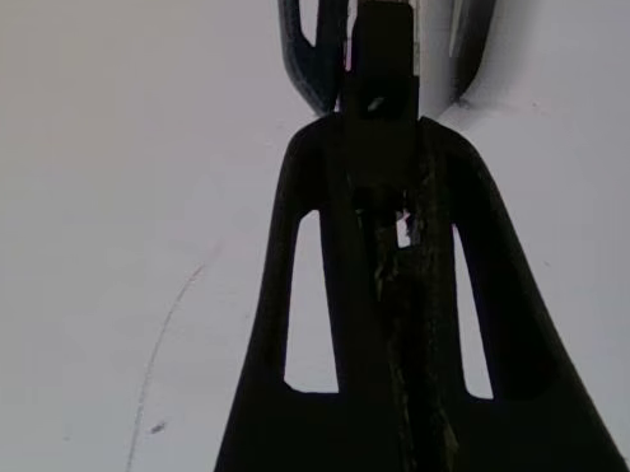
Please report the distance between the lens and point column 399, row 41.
~0.121 meters
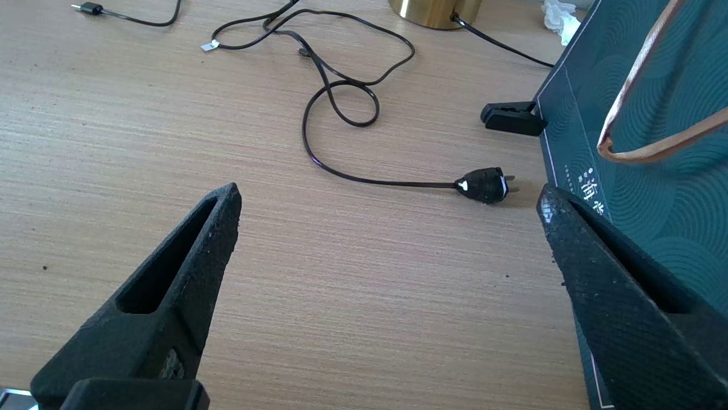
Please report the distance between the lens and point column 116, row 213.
~0.316 meters
